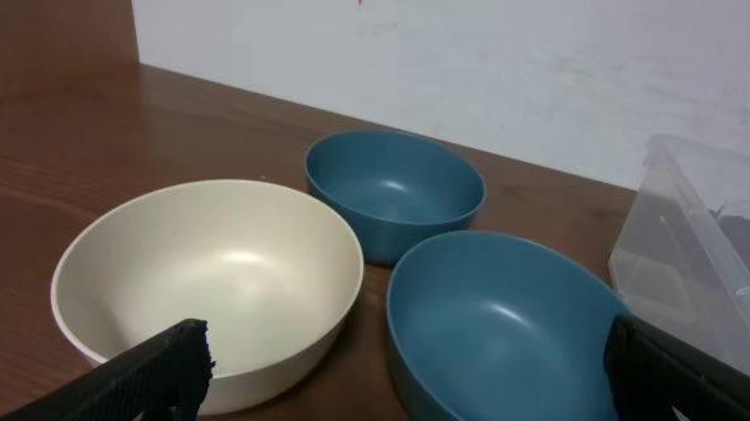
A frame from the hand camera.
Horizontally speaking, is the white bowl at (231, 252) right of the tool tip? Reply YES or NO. NO
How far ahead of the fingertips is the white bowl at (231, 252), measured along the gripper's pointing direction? 20.0 cm
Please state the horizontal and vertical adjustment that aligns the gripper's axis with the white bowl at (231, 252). left by 13.2 cm, then down by 11.4 cm
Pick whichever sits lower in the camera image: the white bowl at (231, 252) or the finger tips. the finger tips
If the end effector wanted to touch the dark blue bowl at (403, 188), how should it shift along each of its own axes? right by 0.5 cm, then down by 13.0 cm, then forward by 34.8 cm
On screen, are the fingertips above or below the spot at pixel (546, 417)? above
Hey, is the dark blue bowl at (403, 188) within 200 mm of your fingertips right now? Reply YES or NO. NO
